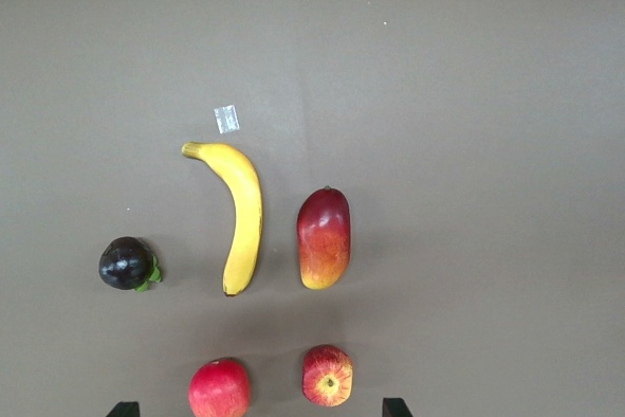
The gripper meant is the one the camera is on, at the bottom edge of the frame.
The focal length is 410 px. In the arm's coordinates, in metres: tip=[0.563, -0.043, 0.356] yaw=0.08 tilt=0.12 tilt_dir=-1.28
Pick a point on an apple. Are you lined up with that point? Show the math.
Apple: pixel (327, 365)
Going straight down, the gripper lands at: (274, 245)
Offset right in the picture: about 0.059 m
Offset up in the picture: about -0.137 m
Picture right, in the arm's axes = (cos(yaw), sin(yaw)) = (cos(0.08), sin(0.08)) = (0.997, 0.080)
Picture up, in the arm's axes = (-sin(yaw), cos(yaw)) = (-0.080, 0.997)
Move = offset right * picture right + offset up * picture up = 0.059 * (0.997, 0.080) + (-0.137) * (-0.080, 0.997) = (0.070, -0.132) m
Goal = tip + move = (0.563, -0.043) + (0.070, -0.132) = (0.633, -0.175) m
Length of the move = sqrt(0.070^2 + (-0.132)^2) = 0.149 m
Lined up (within 0.02 m)? 0.149 >= 0.02, so no
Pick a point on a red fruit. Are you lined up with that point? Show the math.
Red fruit: pixel (219, 392)
Going straight down, the gripper lands at: (274, 245)
Offset right in the picture: about -0.070 m
Offset up in the picture: about -0.162 m
Picture right, in the arm's axes = (cos(yaw), sin(yaw)) = (cos(0.08), sin(0.08)) = (0.997, 0.080)
Picture up, in the arm's axes = (-sin(yaw), cos(yaw)) = (-0.080, 0.997)
Move = offset right * picture right + offset up * picture up = -0.070 * (0.997, 0.080) + (-0.162) * (-0.080, 0.997) = (-0.057, -0.167) m
Goal = tip + move = (0.563, -0.043) + (-0.057, -0.167) = (0.506, -0.210) m
Length of the move = sqrt((-0.057)^2 + (-0.167)^2) = 0.176 m
Lined up (within 0.02 m)? 0.176 >= 0.02, so no
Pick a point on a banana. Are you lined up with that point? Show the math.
Banana: pixel (234, 167)
Going straight down, the gripper lands at: (274, 245)
Offset right in the picture: about -0.042 m
Offset up in the picture: about 0.098 m
Picture right, in the arm's axes = (cos(yaw), sin(yaw)) = (cos(0.08), sin(0.08)) = (0.997, 0.080)
Picture up, in the arm's axes = (-sin(yaw), cos(yaw)) = (-0.080, 0.997)
Move = offset right * picture right + offset up * picture up = -0.042 * (0.997, 0.080) + 0.098 * (-0.080, 0.997) = (-0.050, 0.094) m
Goal = tip + move = (0.563, -0.043) + (-0.050, 0.094) = (0.513, 0.051) m
Length of the move = sqrt((-0.050)^2 + 0.094^2) = 0.106 m
Lined up (within 0.02 m)? 0.106 >= 0.02, so no
